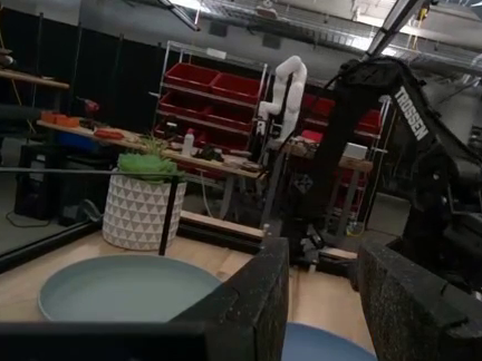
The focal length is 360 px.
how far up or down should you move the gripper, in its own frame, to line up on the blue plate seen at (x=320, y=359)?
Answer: Move the gripper 21.5 centimeters down.
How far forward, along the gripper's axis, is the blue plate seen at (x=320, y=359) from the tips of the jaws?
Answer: 17.8 centimeters from the fingertips.
